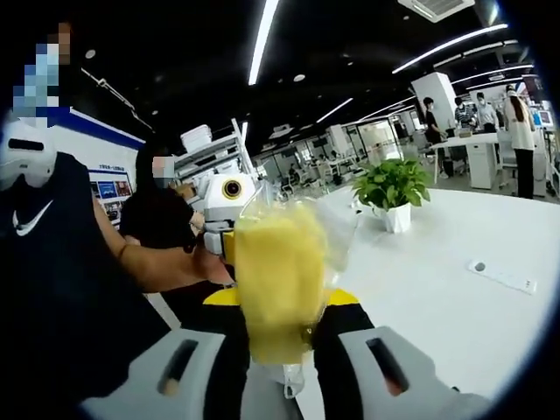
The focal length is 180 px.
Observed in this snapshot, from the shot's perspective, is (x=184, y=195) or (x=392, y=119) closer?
(x=184, y=195)

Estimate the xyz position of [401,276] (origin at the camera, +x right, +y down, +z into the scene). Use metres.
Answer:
(0.377, 0.219, 0.460)

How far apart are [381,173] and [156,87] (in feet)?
8.936

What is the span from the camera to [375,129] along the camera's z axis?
4.747 metres

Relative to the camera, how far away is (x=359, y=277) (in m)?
0.561

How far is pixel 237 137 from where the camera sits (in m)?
2.125

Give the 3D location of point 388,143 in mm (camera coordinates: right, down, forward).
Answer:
(3275, -1949, 4678)

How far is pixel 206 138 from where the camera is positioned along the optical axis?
2269mm

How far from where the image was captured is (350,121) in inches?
199.44

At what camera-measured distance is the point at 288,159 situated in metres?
5.657

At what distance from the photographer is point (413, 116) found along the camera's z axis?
3.906 m

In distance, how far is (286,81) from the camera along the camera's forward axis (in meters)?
2.856

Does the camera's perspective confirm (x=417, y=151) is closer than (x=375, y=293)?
No

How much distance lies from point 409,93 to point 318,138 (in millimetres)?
3444

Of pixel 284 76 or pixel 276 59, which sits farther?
pixel 284 76

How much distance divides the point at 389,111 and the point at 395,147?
1155 millimetres

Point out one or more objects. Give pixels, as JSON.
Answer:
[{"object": "white desk", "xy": [437, 289]}, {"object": "clear bag", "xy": [280, 280]}]

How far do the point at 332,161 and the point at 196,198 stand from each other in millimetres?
4720
